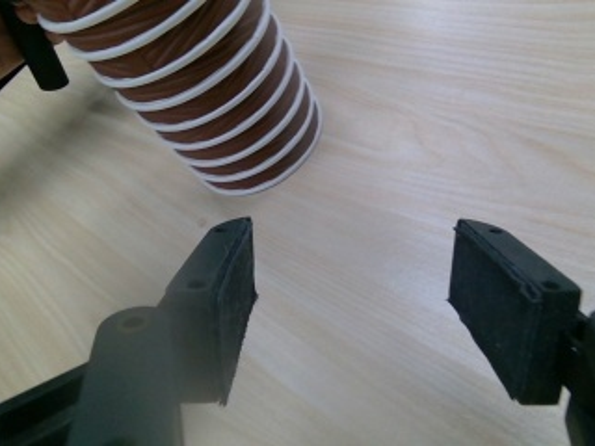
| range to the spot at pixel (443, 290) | 16.6 centimetres |
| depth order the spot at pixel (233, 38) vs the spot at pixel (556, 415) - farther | The spot at pixel (233, 38) |
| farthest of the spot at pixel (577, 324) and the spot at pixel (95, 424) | The spot at pixel (577, 324) |
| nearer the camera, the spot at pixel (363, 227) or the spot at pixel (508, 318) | The spot at pixel (508, 318) |
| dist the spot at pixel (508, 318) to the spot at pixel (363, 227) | 12.0 centimetres |
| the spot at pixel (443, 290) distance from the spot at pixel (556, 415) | 5.7 centimetres |
